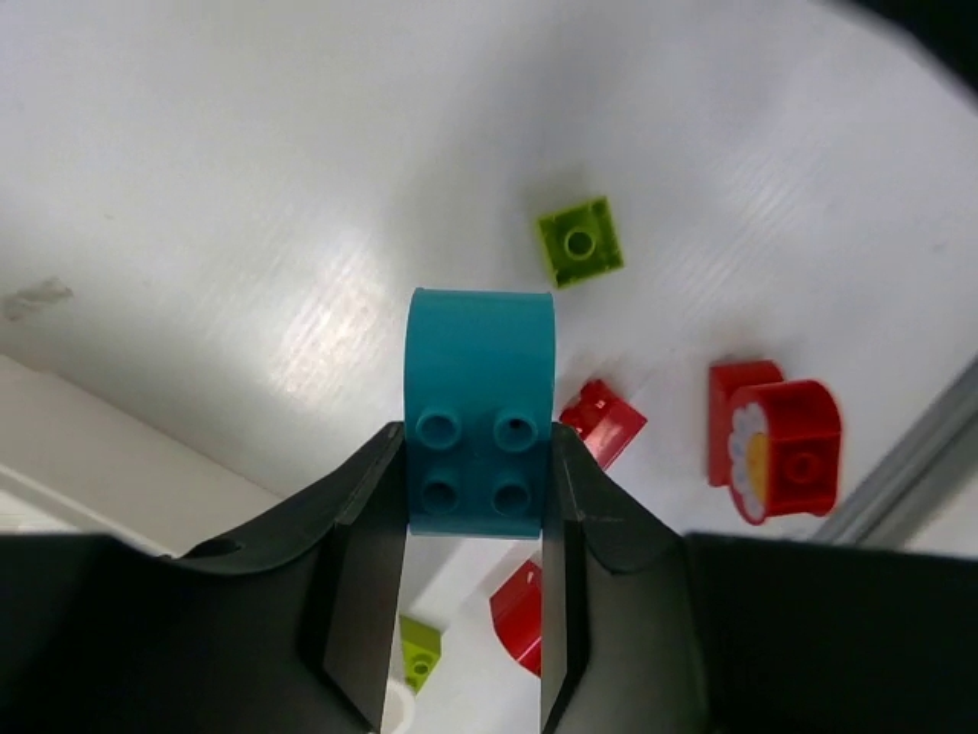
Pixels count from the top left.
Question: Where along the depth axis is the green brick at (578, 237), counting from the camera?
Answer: 257 mm

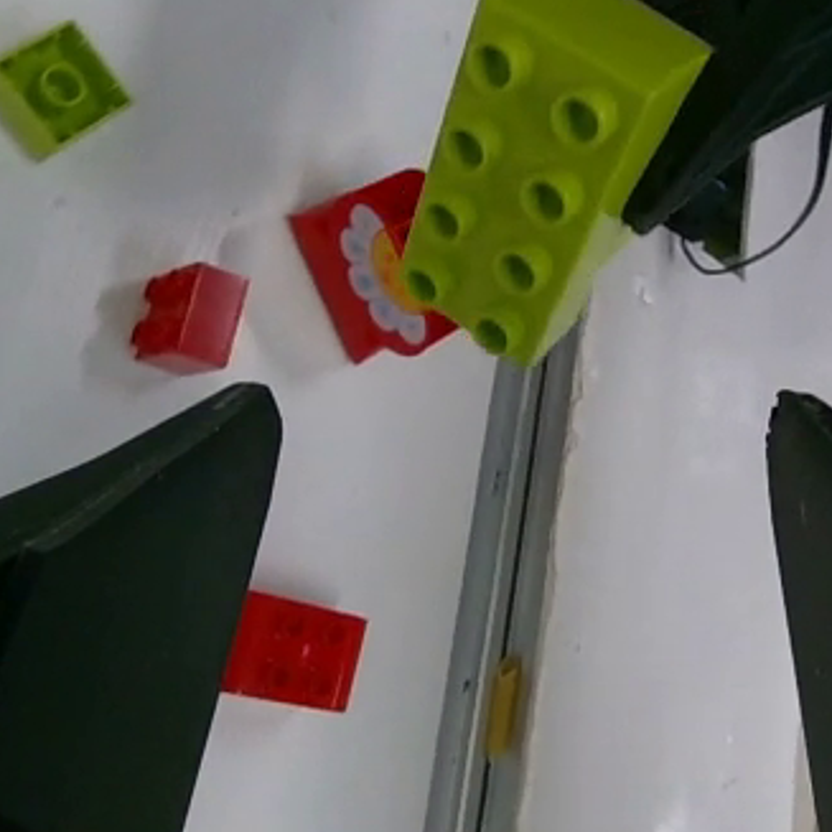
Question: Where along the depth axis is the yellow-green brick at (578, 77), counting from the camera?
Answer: 149 mm

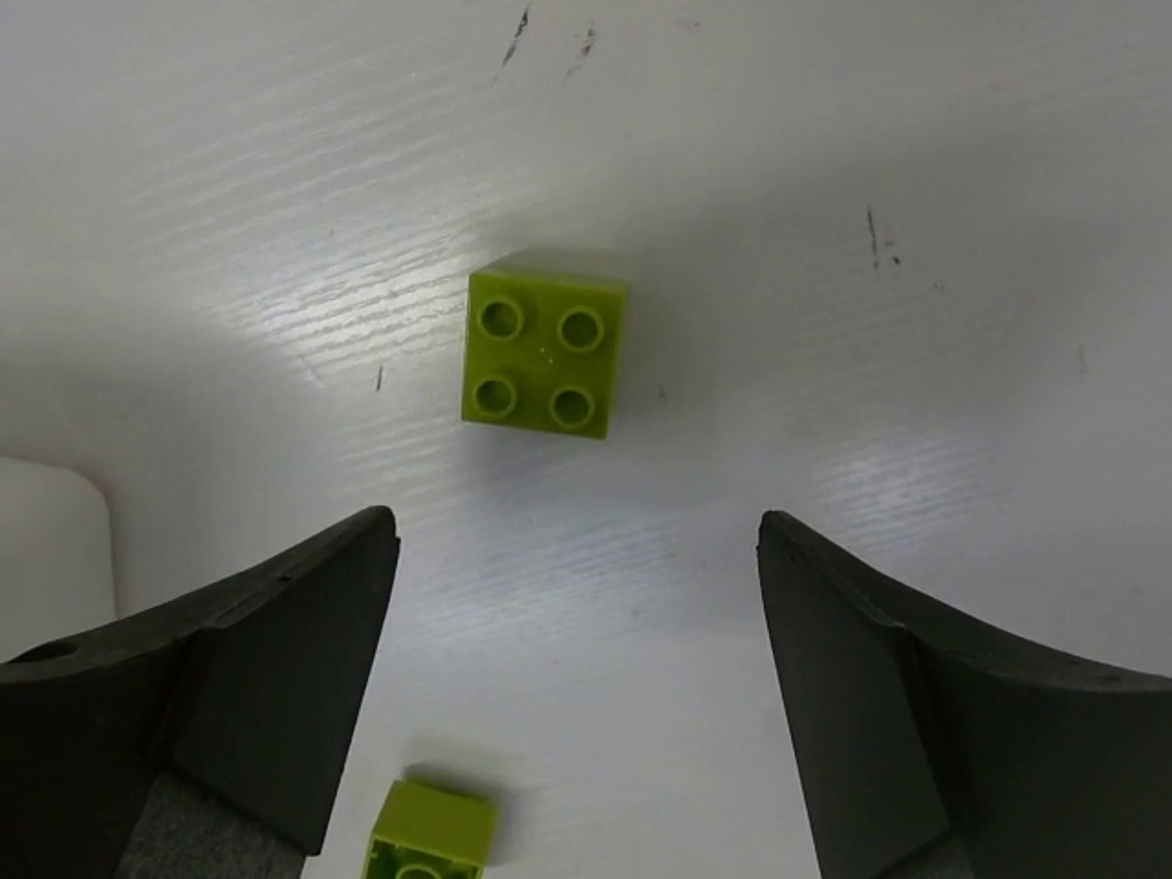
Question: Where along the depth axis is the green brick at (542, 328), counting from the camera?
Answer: 145 mm

